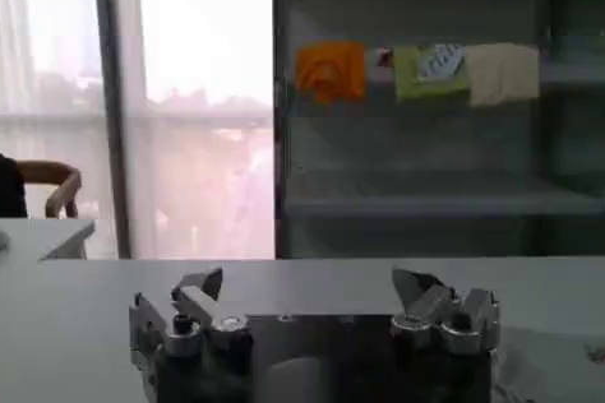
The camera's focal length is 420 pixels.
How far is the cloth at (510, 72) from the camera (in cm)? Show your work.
Real span: about 19.0 cm
Opposite edges: (469, 77), (539, 69)
Span in the image = sqrt((539 - 469)^2 + (77 - 69)^2) = 70 px
Depth = focal length * real span / span in the image = 420 * 19.0 / 70 = 114.0 cm
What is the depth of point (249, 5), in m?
1.636
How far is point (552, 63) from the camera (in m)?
1.411
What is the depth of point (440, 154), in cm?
152.8
